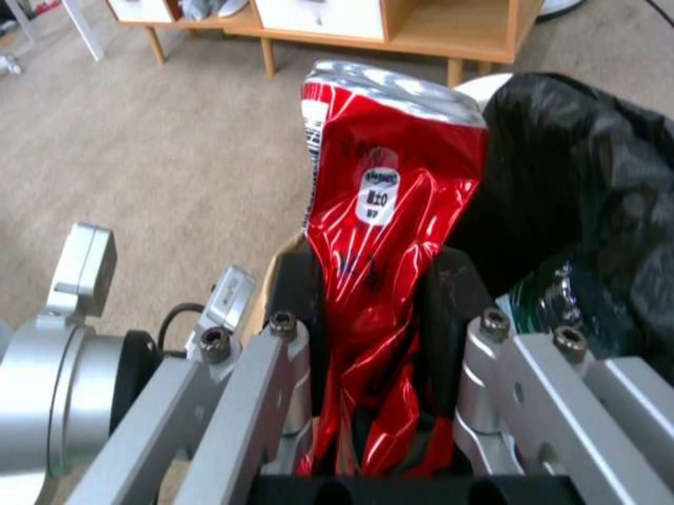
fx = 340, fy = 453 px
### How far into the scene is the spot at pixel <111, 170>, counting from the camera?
124.4 cm

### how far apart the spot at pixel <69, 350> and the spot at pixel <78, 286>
4.8 cm

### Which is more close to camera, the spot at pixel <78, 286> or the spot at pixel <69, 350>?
the spot at pixel <69, 350>

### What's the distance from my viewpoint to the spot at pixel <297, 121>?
107.2 cm

